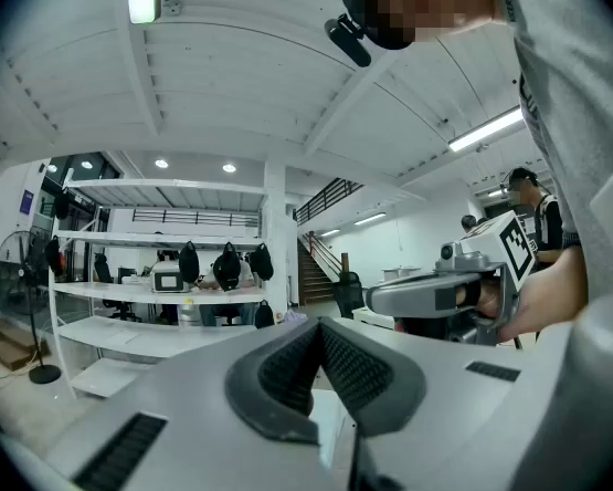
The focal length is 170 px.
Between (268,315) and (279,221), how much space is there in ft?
3.266

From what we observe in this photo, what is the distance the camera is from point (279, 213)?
1784 millimetres

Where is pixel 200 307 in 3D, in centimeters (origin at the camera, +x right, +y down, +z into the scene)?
(-110.0, 65.3, 153.1)

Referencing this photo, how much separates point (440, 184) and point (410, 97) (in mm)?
2709

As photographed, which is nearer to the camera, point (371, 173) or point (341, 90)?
point (341, 90)

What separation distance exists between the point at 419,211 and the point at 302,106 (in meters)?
3.583

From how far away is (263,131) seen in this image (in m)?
1.788

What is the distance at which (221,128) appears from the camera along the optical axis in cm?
165.5

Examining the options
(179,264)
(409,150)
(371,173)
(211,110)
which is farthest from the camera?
(371,173)

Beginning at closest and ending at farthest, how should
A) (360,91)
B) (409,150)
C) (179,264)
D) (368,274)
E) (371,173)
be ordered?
1. (179,264)
2. (360,91)
3. (409,150)
4. (371,173)
5. (368,274)

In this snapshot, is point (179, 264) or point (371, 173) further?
point (371, 173)

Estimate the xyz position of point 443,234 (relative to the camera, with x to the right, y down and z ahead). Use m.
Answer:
(3.047, -0.208, 3.044)

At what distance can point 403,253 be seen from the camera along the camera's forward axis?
3.889m

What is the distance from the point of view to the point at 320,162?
219.2 centimetres

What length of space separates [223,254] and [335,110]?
5.532ft

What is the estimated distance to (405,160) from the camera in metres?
2.356

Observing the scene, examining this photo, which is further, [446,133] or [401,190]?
[401,190]

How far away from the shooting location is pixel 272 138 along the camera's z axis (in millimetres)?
1896

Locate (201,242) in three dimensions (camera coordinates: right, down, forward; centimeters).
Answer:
(-73.7, -1.4, 107.2)

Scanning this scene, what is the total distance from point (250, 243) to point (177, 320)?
2.437 metres

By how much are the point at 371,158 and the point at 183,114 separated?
266.6 cm

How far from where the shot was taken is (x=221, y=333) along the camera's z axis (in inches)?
54.06

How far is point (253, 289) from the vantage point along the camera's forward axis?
1.448m
